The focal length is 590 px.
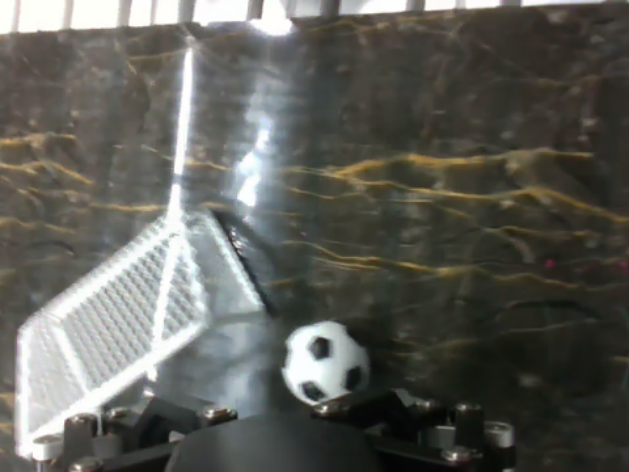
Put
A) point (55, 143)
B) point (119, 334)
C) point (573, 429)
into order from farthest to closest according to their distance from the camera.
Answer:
point (55, 143), point (119, 334), point (573, 429)

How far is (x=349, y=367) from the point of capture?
9.36 inches

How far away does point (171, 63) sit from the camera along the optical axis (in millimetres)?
306

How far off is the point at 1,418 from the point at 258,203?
201 mm

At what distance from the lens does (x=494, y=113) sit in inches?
9.92

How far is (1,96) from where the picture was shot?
0.34 metres

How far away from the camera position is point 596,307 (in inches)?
9.33

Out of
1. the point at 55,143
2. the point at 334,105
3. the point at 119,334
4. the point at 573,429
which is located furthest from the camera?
the point at 55,143

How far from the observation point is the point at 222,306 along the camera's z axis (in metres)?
0.24

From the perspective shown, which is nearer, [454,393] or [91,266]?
[454,393]

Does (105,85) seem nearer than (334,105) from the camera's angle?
No

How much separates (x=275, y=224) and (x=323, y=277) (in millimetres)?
34

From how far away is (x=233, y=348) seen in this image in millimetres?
288

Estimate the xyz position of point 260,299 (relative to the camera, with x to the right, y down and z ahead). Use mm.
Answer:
(-26, 30, 282)

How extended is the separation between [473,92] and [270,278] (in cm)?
12.3

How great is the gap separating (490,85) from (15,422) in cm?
30.8

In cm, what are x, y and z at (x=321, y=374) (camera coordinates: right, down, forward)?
(0.3, 5.5, 23.7)

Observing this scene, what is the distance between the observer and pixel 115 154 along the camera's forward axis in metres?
0.32

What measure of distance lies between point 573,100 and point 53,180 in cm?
26.7

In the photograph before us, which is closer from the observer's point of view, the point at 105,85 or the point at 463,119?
the point at 463,119

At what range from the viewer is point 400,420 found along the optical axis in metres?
0.15

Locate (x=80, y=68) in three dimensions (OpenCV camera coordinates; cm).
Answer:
(-13.1, -9.4, 32.6)

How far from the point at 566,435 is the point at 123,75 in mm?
272
